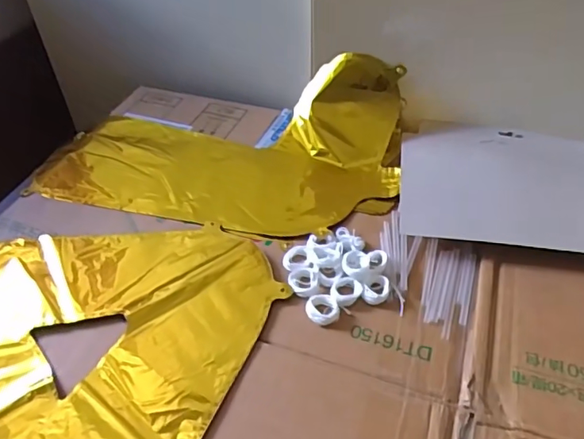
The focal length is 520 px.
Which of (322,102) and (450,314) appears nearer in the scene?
(450,314)

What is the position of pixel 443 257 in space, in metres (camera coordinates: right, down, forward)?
(0.138, 0.035, 0.476)

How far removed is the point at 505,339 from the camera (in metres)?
0.415

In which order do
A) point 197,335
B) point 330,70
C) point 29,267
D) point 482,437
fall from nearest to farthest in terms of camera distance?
point 482,437 < point 197,335 < point 29,267 < point 330,70

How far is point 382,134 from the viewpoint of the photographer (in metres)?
0.584

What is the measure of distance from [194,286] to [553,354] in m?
0.293

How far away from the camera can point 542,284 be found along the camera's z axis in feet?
1.483

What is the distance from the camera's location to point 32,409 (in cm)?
37.1

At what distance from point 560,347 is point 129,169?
0.462 meters

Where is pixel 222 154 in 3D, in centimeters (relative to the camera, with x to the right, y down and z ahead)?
(-8.0, -7.5, 59.1)

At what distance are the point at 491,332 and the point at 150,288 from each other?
28.6 cm

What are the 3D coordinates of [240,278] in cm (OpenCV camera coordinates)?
(-4.5, 5.1, 45.1)

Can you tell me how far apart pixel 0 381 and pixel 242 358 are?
0.187 meters

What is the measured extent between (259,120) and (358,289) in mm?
294

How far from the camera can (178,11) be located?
89.3cm

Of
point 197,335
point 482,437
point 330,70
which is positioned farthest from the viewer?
point 330,70

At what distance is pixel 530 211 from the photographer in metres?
0.505

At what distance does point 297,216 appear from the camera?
1.707 ft

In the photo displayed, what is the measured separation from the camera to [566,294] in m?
0.442

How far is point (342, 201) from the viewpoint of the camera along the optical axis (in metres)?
0.537

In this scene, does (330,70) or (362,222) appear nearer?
(362,222)

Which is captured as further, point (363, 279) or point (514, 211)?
point (514, 211)

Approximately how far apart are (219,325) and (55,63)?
0.681 metres
